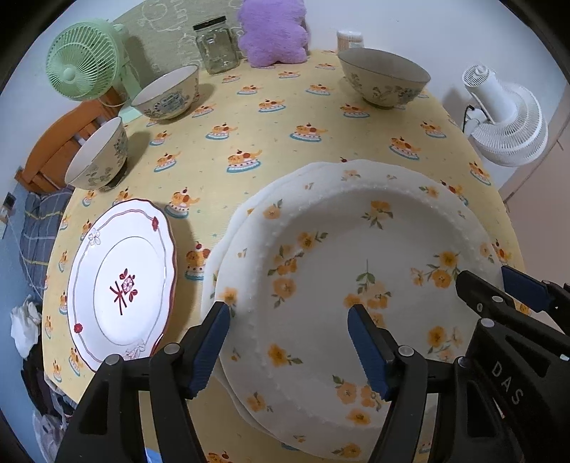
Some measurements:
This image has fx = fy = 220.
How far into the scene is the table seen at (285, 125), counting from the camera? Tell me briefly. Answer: The depth is 0.240 metres.
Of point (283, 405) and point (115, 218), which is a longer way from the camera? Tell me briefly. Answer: I think point (115, 218).
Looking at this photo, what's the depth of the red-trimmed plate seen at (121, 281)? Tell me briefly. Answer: The depth is 0.177 metres.
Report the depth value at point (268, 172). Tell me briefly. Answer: It's about 0.211 metres away.
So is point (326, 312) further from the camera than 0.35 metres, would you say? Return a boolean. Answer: False
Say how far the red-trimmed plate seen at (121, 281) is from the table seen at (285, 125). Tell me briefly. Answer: 0.259 metres
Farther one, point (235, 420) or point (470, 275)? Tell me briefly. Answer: Point (235, 420) is the farther one.
